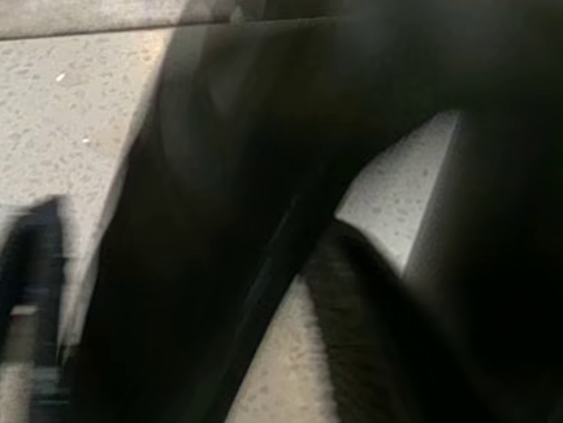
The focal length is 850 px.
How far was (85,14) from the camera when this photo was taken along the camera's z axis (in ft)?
5.806

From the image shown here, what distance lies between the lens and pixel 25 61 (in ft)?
1.155

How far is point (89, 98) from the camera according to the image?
346 mm

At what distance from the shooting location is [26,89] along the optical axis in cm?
34.1

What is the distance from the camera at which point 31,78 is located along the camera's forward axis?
34.7 cm

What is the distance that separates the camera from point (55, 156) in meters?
0.320
